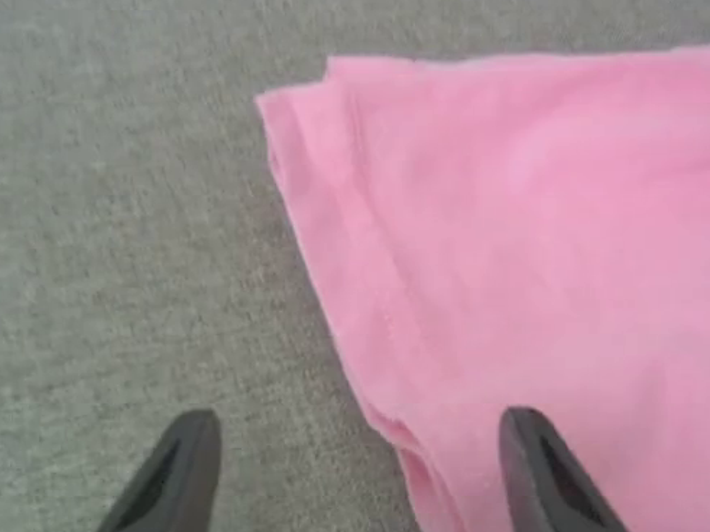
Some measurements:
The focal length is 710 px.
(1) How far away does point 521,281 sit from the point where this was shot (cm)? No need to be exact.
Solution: 15 cm
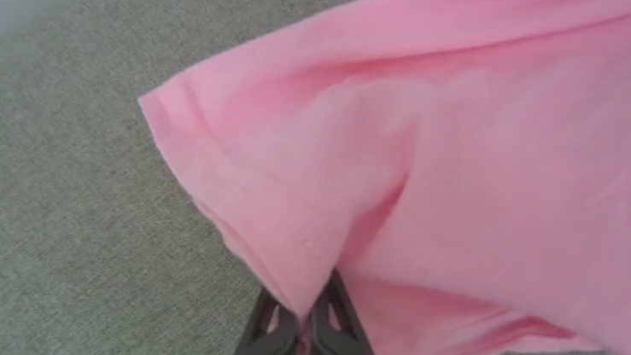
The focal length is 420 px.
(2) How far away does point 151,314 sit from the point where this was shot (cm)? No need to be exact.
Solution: 16 cm
